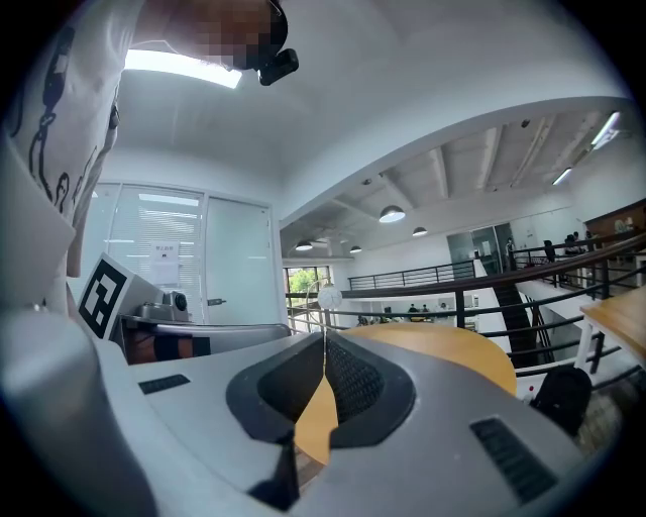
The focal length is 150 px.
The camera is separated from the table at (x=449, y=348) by 53 cm.
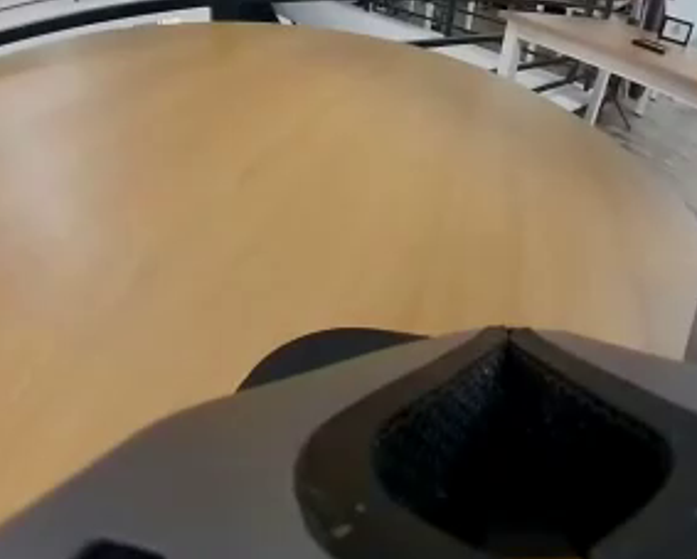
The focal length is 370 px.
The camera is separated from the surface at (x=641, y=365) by 7 cm.
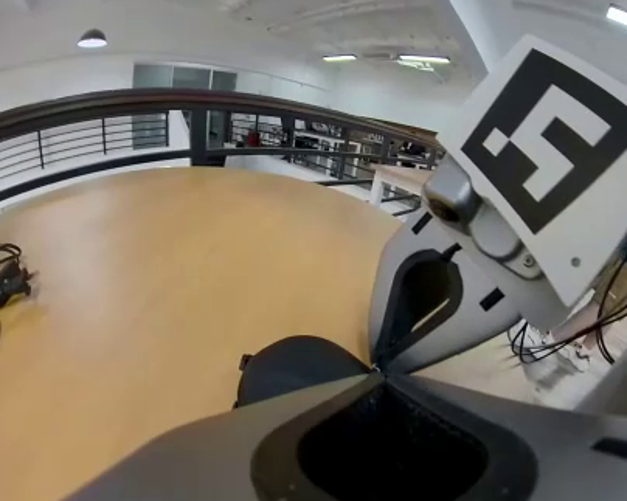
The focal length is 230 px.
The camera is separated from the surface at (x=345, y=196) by 62 cm.
